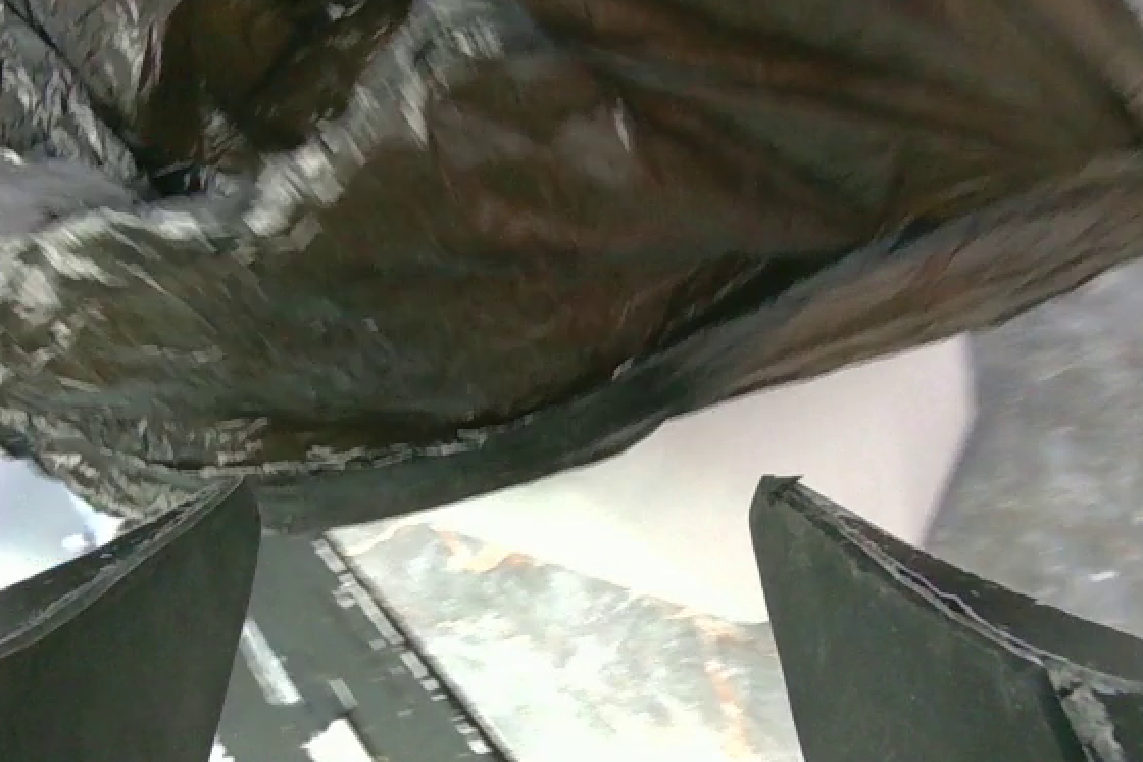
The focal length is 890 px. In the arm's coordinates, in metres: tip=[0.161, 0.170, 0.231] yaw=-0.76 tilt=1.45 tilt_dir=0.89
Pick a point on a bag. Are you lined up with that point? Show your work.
Bag: pixel (527, 168)
Spot straight below the gripper: (502, 496)
Gap right in the picture ≈ 0.036 m
Gap up in the picture ≈ 0.014 m
Picture right, in the arm's axes = (cos(yaw), sin(yaw)) = (cos(-0.76), sin(-0.76)) = (0.725, -0.689)
Picture up, in the arm's axes = (-sin(yaw), cos(yaw)) = (0.689, 0.725)
Move = gap right * picture right + gap up * picture up = 0.036 * (0.725, -0.689) + 0.014 * (0.689, 0.725) = (0.036, -0.015) m
Target = tip + move = (0.161, 0.170) + (0.036, -0.015) = (0.197, 0.155) m
Distance to move = sqrt(0.036^2 + (-0.015)^2) = 0.039 m
Lined up (within 0.02 m)? 0.039 >= 0.02, so no
